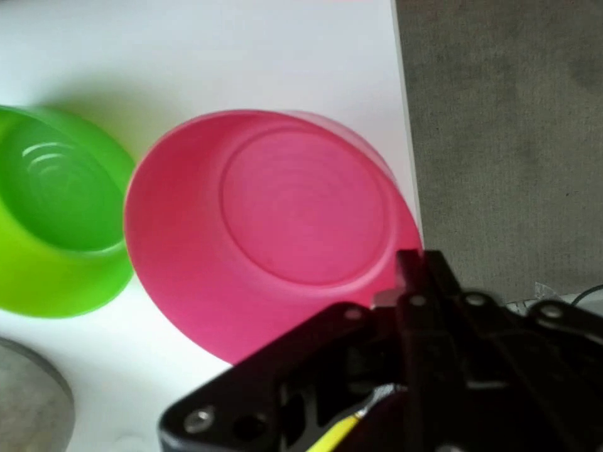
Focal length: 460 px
**Question:** What is the distance between the camera and the surface at (372, 128)? A rough figure will do.
**Answer:** About 25 cm

**Question:** How far does the surface at (222, 88) lie from the point of view of this shot? A rough figure will do.
**Answer:** About 24 cm

**Question:** the depth at the surface at (55, 149)? A rough figure will do.
**Answer:** About 27 cm

